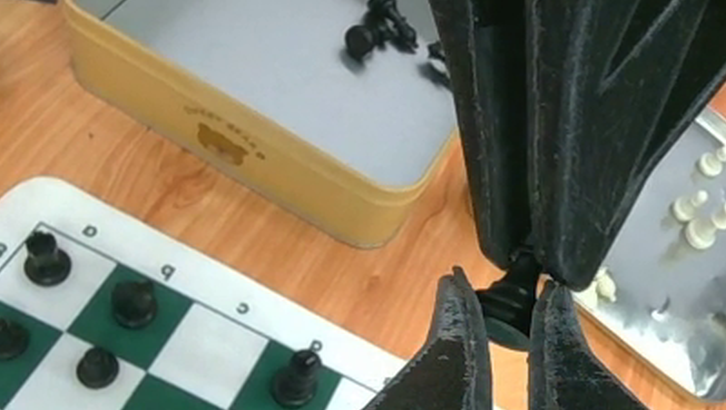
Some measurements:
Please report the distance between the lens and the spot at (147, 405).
35cm.

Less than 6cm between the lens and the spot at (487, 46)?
No.

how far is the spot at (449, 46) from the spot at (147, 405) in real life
26cm.

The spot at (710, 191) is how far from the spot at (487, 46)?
38cm.

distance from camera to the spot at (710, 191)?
47cm.

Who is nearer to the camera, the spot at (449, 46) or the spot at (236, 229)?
The spot at (449, 46).

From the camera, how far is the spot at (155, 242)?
38cm.

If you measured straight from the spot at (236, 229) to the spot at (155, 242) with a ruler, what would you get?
4cm.

